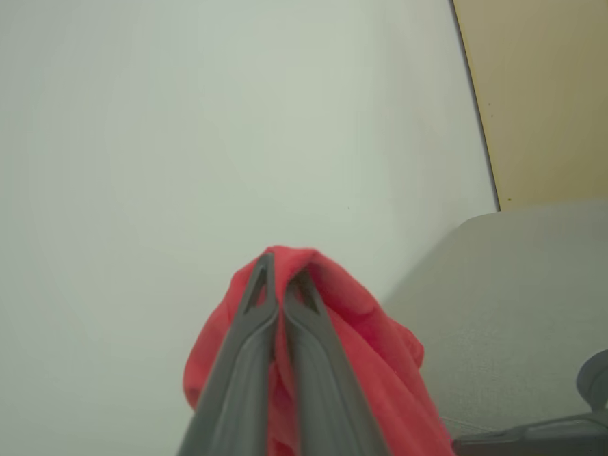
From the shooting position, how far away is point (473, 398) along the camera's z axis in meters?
0.498

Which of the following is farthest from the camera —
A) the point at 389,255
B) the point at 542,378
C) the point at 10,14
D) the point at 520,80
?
the point at 520,80

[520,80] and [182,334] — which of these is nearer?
[182,334]

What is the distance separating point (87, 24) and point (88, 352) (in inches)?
18.22

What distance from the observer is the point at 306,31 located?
79.0 centimetres

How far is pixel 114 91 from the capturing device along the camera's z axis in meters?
0.475

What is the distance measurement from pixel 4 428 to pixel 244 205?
44.6cm

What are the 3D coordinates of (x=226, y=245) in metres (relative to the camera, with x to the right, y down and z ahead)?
(-0.137, 0.031, 0.591)

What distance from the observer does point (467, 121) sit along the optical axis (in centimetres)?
140.7

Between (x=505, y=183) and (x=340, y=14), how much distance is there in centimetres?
102.5

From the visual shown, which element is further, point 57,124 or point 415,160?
point 415,160

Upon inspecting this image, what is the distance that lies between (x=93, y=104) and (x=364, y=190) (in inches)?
24.89

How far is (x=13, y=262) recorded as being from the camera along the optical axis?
1.238 feet

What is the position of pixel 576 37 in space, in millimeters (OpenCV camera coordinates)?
(934, -655, 1139)

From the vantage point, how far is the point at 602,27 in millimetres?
1087

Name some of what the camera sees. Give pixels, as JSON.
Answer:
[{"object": "red cloth", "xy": [374, 368]}]

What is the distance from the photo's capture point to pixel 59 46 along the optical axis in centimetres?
42.6

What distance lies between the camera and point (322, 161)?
0.781 metres
